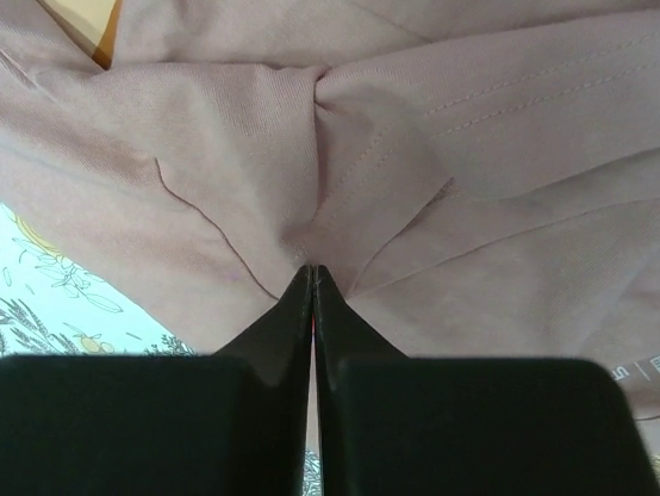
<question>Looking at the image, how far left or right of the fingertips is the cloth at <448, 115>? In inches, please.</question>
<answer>Right 1.3 inches.</answer>
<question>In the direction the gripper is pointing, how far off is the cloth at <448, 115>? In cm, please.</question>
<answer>1.3 centimeters.</answer>
